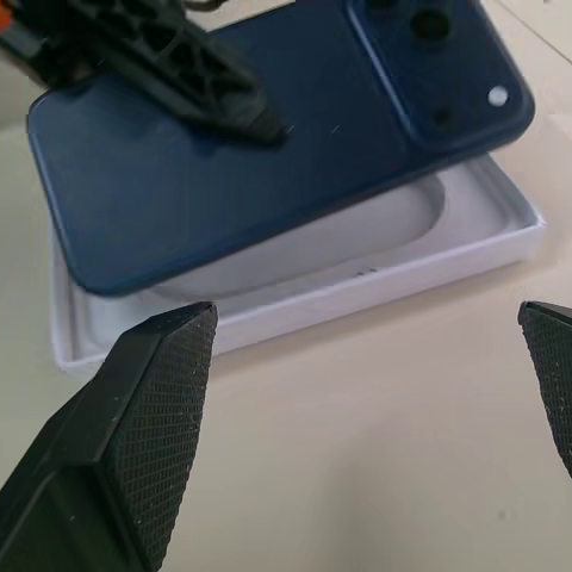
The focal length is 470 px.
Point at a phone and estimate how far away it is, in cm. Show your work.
Position in the image: (390, 89)
Edge pixels: (50, 207), (499, 40)
Size in pixels = √((499 - 50)² + (207 - 40)²) = 479 px
Physical size ≈ 15.7 cm
Depth = focal length × physical size / size in pixels = 470 × 15.7 / 479 = 15.4 cm
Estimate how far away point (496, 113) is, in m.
0.152
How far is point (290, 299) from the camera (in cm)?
17.3
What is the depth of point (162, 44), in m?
0.140
